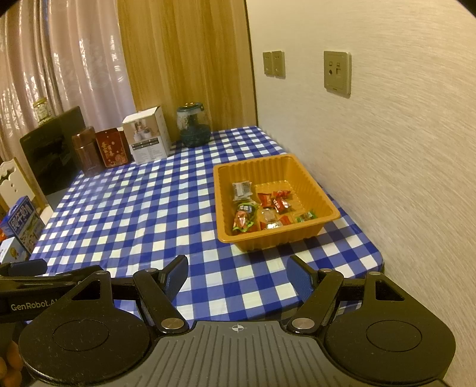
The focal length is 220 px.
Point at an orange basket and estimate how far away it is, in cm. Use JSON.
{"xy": [270, 174], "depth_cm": 57.5}
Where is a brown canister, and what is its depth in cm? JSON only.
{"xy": [85, 144], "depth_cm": 71.4}
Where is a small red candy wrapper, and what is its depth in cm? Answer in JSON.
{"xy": [265, 198], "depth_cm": 50.2}
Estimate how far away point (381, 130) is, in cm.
29.8
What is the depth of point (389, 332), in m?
0.046
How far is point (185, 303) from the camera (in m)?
0.337
